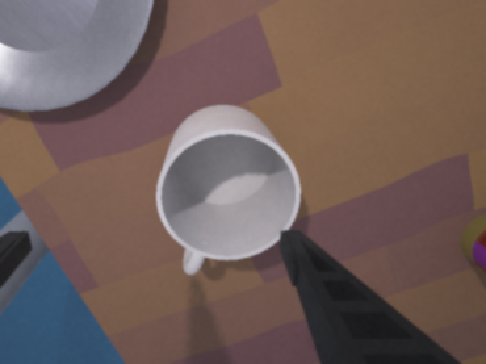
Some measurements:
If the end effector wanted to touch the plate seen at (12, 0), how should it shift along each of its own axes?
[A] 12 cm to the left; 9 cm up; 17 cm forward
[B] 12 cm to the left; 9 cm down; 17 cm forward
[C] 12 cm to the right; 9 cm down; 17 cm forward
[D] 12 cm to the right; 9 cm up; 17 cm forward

[A] 12 cm to the left; 9 cm up; 17 cm forward

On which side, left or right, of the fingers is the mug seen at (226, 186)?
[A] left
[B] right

[B] right

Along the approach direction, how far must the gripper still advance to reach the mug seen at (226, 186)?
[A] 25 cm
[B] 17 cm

[B] 17 cm

